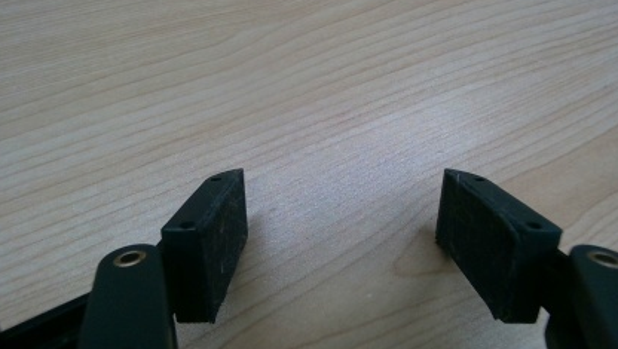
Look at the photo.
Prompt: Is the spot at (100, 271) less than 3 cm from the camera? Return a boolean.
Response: False

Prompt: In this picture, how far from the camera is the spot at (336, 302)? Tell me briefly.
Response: Approximately 9.7 cm.

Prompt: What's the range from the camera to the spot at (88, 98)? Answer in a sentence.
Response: It's about 13.7 cm away.

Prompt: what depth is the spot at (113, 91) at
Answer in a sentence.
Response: The spot at (113, 91) sits about 13.8 cm away.

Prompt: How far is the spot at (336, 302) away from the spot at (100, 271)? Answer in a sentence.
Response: I get 6.4 cm.

